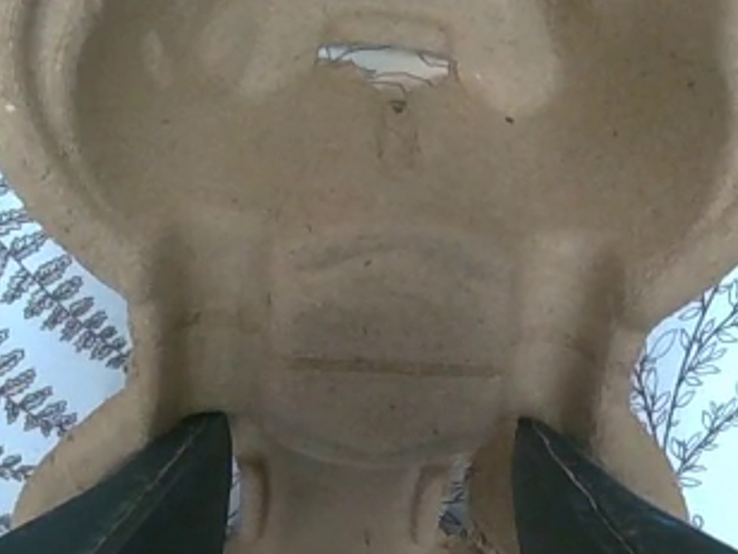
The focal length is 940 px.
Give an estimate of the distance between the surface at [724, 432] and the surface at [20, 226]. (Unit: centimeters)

around 14 cm

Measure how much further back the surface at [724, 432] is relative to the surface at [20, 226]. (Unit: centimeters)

around 3 cm

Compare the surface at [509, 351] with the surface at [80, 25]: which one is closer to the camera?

the surface at [80, 25]

